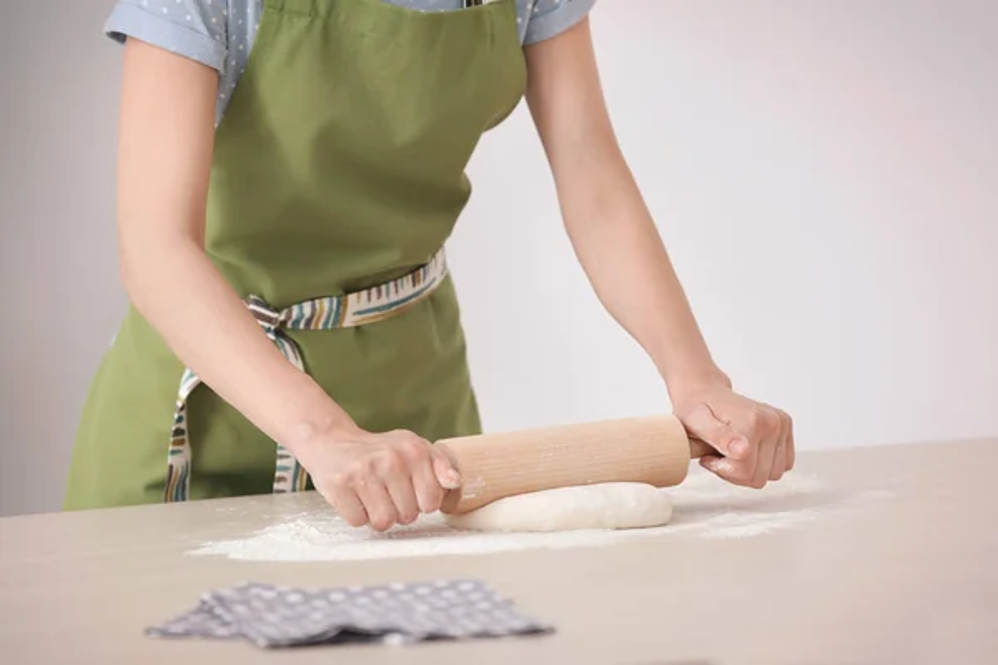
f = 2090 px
Q1. Relative to the camera, is the ball of dough farther off than the polka dot cloth at (351, 614)?
A1. yes

Q2. How far off is the wooden rolling pin from whoever took this picture?
A2. about 212 centimeters

Q3. closer one? the spot at pixel (147, 278) / the spot at pixel (413, 401)
A3. the spot at pixel (147, 278)

Q4. Tell me the distance from the camera to the spot at pixel (419, 17).
A4. about 234 centimeters

Q5. Estimate the real-world distance between the wooden rolling pin at (569, 459) and the polka dot cloth at (351, 614).
A5. about 55 centimeters

Q6. From the viewpoint of this shot, is the spot at pixel (454, 4) under 100 centimeters away?
A6. no

